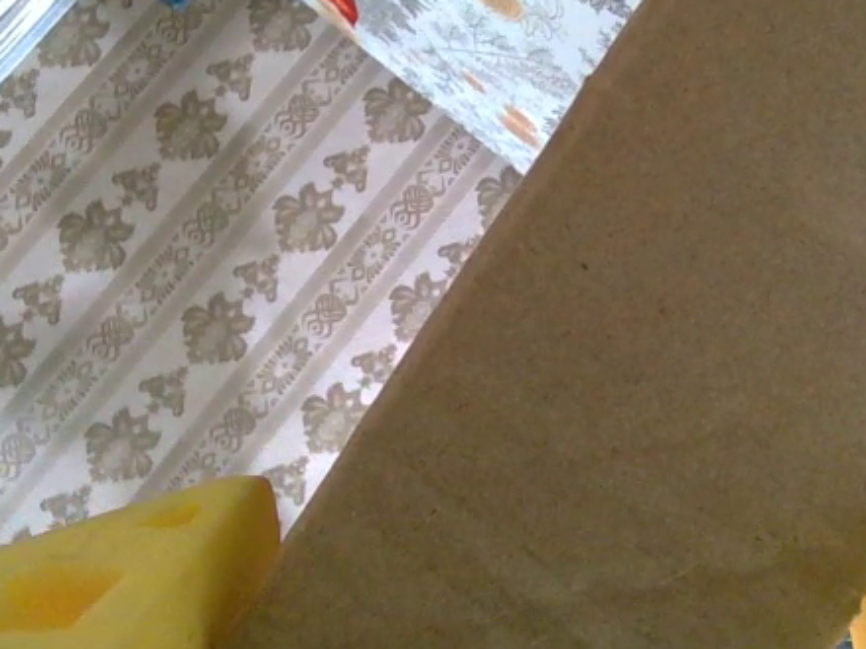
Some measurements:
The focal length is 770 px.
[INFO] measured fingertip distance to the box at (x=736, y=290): 4 cm.
